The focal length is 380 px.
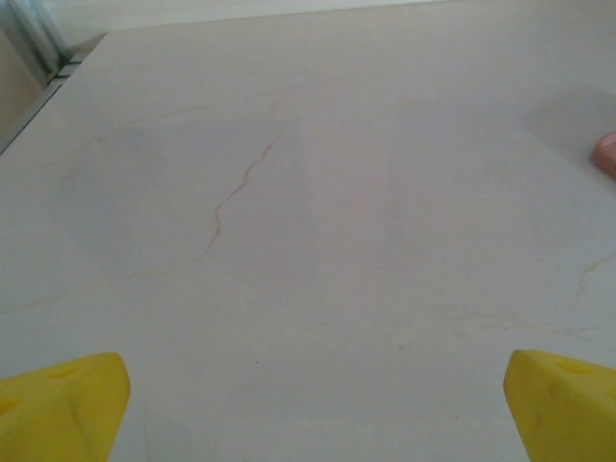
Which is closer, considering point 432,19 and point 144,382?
point 144,382

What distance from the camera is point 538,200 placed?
205 mm

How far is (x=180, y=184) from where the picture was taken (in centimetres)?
24.3

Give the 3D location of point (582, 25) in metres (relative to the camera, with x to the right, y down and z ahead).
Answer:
(0.237, -0.177, 0.325)

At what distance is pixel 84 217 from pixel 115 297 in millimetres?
72

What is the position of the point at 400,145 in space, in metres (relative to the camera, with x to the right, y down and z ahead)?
(0.060, -0.055, 0.246)

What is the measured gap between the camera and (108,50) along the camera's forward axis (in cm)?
38.7

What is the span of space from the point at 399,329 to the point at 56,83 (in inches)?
16.19

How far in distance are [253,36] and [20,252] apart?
0.283m

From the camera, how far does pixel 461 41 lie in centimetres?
32.8

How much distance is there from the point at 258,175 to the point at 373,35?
0.206 meters

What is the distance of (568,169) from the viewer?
0.716ft

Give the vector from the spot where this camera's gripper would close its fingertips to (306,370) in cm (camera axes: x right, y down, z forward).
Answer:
(-0.2, 2.4, 6.5)

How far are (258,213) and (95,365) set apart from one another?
0.471 feet

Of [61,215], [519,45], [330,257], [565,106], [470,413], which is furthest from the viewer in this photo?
[519,45]

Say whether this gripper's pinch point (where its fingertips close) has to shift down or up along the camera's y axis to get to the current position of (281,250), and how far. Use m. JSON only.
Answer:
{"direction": "up", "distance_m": 0.024}

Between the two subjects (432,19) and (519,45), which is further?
(432,19)

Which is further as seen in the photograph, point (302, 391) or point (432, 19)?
point (432, 19)

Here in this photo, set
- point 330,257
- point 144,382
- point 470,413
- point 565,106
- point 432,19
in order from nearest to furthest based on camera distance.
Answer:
point 470,413 < point 144,382 < point 330,257 < point 565,106 < point 432,19

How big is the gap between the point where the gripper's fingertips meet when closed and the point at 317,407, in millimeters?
65

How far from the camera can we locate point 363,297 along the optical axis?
17.8cm

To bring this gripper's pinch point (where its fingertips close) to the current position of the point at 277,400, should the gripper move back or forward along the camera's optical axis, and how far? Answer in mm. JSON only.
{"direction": "forward", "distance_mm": 58}

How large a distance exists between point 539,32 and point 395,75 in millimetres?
142

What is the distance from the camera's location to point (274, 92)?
0.992 ft

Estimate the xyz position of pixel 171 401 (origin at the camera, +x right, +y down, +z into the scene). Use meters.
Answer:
(-0.057, 0.071, 0.155)

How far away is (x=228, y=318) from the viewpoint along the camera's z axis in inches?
7.01

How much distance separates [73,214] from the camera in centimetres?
23.5
